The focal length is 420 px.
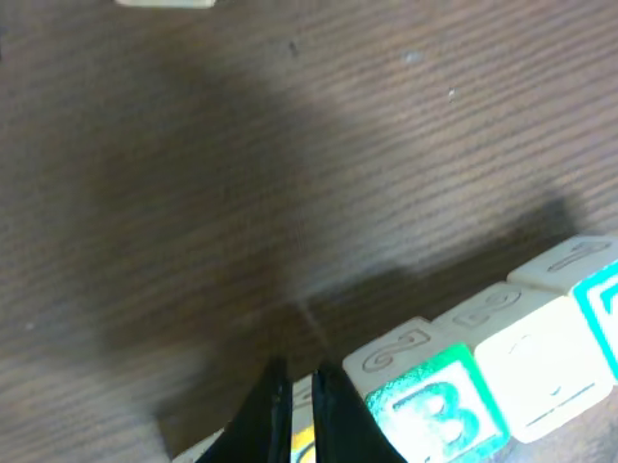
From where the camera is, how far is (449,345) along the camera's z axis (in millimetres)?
108

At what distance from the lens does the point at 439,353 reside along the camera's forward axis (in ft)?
0.352

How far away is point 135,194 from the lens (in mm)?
125

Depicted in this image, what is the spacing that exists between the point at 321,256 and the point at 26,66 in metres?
0.105

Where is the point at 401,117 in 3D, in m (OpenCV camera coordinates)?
(0.029, -0.036, 0.134)

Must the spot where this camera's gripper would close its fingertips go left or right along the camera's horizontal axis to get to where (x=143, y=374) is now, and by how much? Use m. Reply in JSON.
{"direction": "left", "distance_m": 0.047}

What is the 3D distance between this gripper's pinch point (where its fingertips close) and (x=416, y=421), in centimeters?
3.5

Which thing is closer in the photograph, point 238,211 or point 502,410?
point 502,410

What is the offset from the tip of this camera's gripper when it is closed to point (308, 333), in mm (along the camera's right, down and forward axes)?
(3, -2, 36)

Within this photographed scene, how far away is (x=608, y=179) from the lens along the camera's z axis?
0.143m

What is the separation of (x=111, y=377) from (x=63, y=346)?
0.017 m

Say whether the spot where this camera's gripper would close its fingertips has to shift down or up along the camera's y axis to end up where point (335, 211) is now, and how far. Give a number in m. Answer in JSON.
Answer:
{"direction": "up", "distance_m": 0.040}

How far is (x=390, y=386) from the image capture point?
0.105 m

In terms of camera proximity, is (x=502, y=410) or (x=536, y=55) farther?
(x=536, y=55)

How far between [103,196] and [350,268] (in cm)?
7.9

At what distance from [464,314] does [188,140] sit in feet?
0.324

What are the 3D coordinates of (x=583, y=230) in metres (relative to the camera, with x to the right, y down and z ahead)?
(0.093, 0.000, 0.142)

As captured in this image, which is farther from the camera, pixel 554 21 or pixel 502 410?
pixel 554 21

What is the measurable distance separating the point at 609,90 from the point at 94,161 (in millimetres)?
170

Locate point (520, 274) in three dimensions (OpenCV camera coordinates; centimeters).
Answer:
(6.7, 1.4, 13.3)

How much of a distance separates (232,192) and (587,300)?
103 mm

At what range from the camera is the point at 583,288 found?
110mm

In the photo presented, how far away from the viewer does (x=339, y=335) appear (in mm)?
133

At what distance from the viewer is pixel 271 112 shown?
5.09 inches

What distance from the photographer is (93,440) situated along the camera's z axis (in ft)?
0.406
